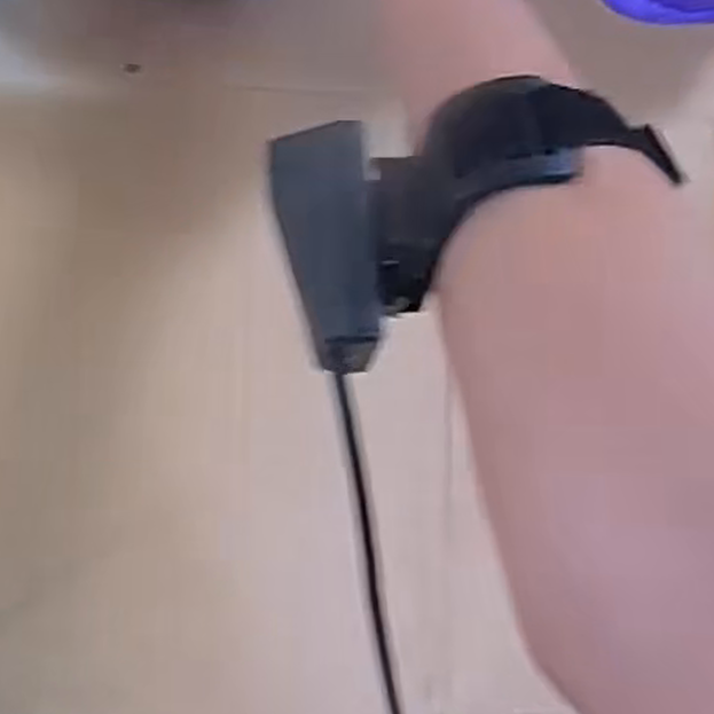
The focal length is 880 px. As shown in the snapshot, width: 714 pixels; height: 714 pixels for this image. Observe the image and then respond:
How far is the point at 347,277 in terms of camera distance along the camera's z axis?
251 millimetres

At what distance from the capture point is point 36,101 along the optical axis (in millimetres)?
435

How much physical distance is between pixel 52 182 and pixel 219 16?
125mm

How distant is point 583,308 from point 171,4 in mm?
308

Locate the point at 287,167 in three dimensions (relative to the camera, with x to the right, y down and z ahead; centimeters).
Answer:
(-2.2, -5.7, 26.3)

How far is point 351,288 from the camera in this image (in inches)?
9.87

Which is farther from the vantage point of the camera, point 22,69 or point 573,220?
point 22,69

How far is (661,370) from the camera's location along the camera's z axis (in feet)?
0.70

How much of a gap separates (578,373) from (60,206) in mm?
331

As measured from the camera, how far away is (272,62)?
455 millimetres

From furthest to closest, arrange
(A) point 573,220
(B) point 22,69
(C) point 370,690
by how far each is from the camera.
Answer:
(C) point 370,690 → (B) point 22,69 → (A) point 573,220

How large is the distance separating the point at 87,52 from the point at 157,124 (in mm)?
52

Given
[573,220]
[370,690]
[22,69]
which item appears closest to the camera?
[573,220]

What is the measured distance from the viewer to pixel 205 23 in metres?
0.44

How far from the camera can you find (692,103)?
21.72 inches

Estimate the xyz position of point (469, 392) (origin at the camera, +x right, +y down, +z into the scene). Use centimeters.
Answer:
(2.7, 0.9, 23.9)

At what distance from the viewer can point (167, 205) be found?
18.71 inches

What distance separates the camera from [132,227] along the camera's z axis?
475 millimetres

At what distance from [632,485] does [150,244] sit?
0.34 meters

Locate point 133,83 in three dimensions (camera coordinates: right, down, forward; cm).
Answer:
(-11.9, -14.5, 44.6)

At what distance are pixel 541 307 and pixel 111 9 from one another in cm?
30.9
